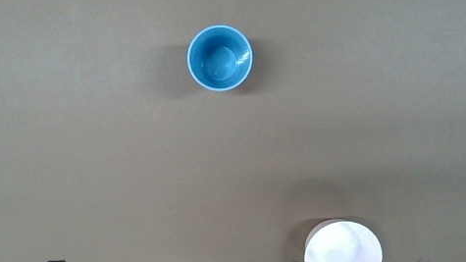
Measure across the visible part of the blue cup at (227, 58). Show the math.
Physical span ~ 8.6 cm
Opposite edges: (187, 58), (252, 58)
Span in the image = 252 - 187 = 65 px
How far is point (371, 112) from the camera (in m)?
0.589
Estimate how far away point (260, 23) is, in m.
0.576
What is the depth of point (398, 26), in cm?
57.0
